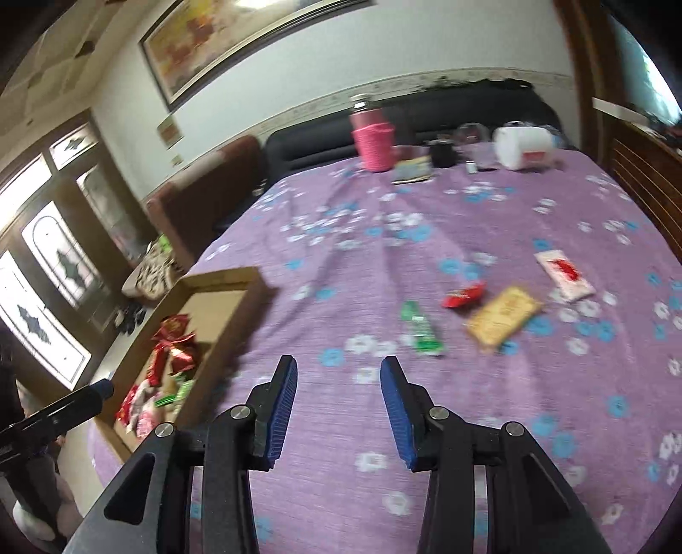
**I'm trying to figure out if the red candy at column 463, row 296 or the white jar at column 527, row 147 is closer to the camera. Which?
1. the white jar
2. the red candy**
2

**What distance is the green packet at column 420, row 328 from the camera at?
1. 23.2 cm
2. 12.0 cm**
1

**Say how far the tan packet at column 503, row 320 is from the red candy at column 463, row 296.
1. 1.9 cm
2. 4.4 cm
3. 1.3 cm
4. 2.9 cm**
2

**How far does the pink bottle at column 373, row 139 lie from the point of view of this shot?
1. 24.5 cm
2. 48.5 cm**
2

